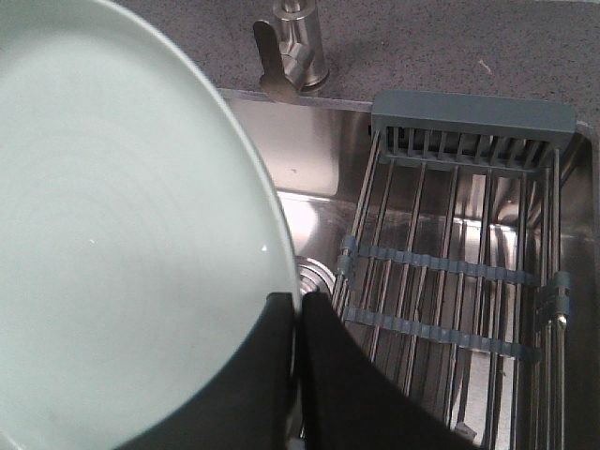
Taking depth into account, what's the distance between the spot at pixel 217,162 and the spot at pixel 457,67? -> 39 centimeters
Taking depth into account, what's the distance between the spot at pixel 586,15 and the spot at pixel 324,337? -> 52 centimeters
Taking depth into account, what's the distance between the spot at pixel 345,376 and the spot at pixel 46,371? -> 15 centimeters
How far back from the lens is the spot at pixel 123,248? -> 16 centimeters
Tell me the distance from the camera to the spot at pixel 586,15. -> 47 centimeters
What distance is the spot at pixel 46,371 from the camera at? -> 18 centimeters
